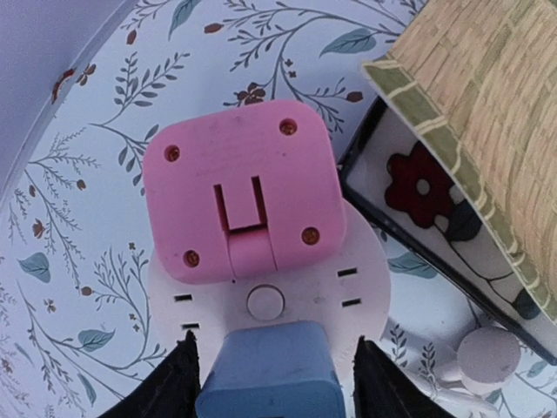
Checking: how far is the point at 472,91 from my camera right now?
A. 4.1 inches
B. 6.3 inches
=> A
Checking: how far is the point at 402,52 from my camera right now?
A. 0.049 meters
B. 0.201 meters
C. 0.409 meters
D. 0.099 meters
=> D
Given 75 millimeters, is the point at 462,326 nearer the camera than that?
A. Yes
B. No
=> B
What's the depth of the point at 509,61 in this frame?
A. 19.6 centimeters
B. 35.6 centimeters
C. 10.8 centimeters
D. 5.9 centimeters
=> C
